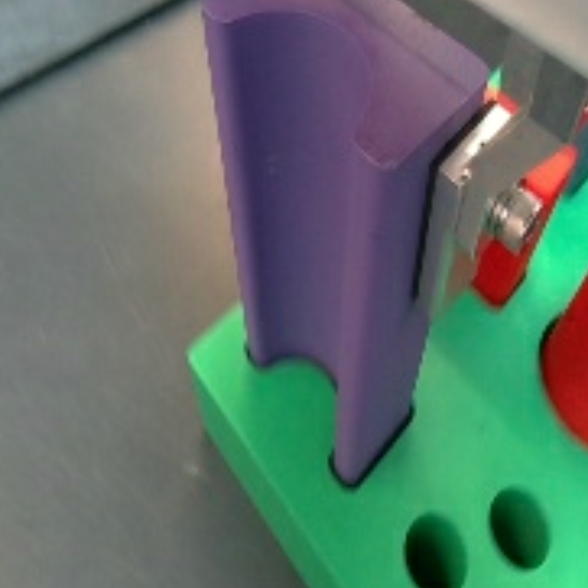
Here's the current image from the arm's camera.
Prompt: For this image, determine the depth of pixel (14, 544).
A: 22 centimetres
B: 48 centimetres
Response: A: 22 centimetres

Prompt: For this image, determine the depth of pixel (394, 583).
A: 17 centimetres
B: 25 centimetres
Response: A: 17 centimetres

Prompt: For this image, determine the depth of pixel (63, 352).
A: 26 centimetres
B: 13 centimetres
Response: A: 26 centimetres

Prompt: For this image, determine the depth of pixel (521, 524).
A: 13 centimetres
B: 19 centimetres
Response: B: 19 centimetres

Prompt: For this image, determine the depth of pixel (469, 222).
A: 11 centimetres
B: 5 centimetres
Response: A: 11 centimetres

